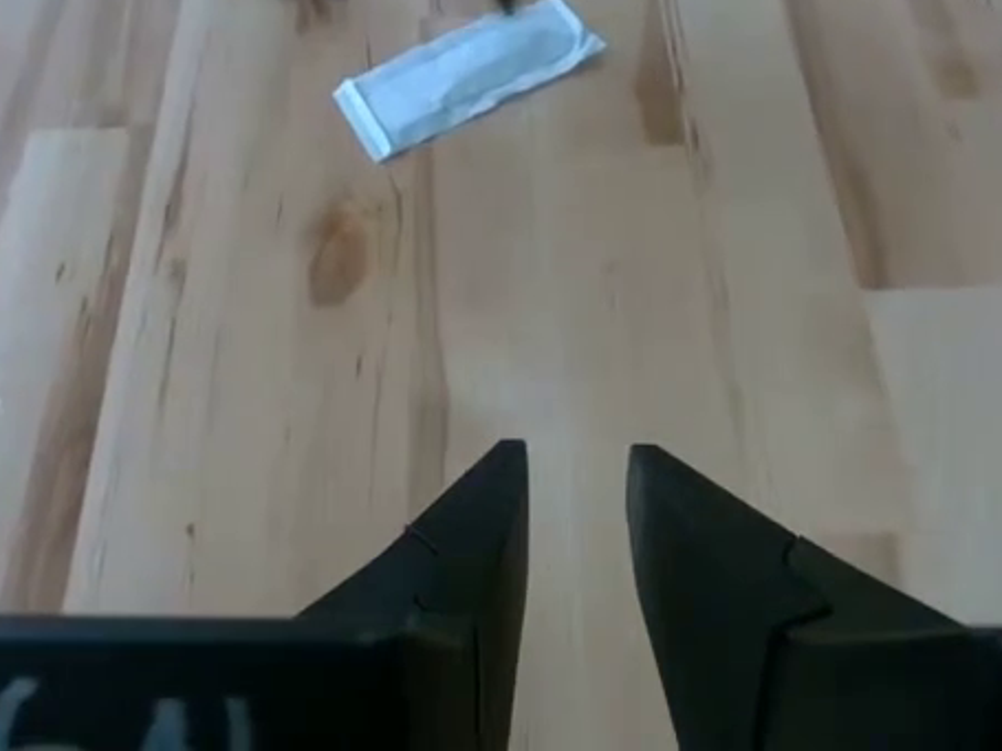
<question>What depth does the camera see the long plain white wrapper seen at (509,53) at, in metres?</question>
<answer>~0.252 metres</answer>
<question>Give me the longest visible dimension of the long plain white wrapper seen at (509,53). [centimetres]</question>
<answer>~9.1 centimetres</answer>
